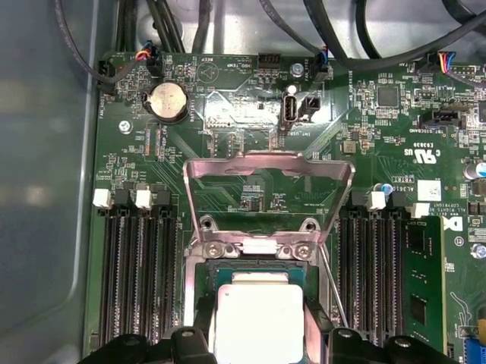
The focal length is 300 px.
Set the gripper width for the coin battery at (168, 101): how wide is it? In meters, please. About 0.022 meters across.
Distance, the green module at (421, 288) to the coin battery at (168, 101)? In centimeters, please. Roughly 15.8 centimeters in a straight line.
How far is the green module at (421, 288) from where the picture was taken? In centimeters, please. It's roughly 14.1 centimeters from the lens.
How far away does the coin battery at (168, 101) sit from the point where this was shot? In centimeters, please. The depth is 16.2 centimeters.
